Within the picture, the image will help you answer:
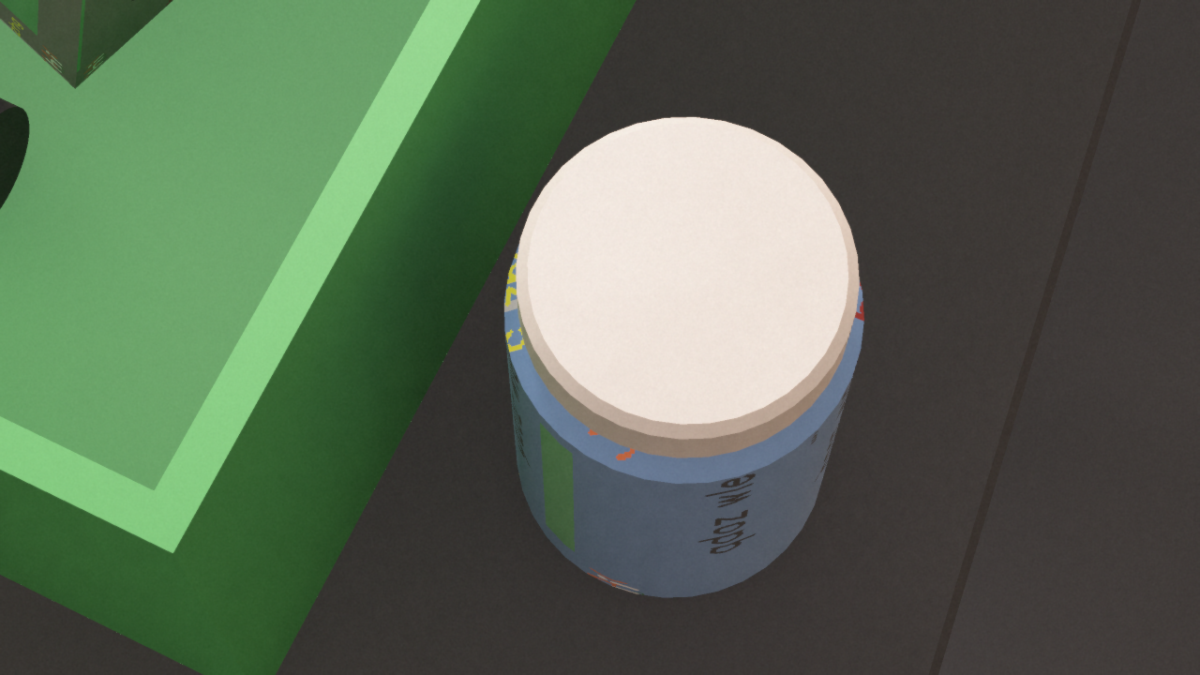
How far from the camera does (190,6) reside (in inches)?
23.18

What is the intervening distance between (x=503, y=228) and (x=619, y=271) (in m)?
0.113

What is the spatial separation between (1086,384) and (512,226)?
2.539 ft

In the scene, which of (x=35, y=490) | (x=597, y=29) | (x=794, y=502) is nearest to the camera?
(x=35, y=490)

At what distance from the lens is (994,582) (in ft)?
4.167

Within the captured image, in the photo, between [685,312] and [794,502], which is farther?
[794,502]

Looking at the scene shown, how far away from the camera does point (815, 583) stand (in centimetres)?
55.0

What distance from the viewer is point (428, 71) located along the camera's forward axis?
0.456 meters

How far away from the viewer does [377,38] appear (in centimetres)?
58.6

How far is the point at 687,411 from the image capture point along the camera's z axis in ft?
1.467

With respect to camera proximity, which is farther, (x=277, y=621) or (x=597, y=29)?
(x=597, y=29)

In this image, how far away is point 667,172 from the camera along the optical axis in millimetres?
461

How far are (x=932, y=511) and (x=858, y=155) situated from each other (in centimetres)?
8.1

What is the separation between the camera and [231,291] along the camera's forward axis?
0.567 m

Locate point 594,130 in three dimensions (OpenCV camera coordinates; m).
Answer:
(-0.001, -0.045, 0.583)

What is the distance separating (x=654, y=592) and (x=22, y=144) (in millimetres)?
160

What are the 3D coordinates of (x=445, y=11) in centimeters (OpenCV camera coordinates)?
(-2.6, -5.6, 45.9)

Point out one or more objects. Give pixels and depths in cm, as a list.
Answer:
- jar (680,352): 45.0 cm
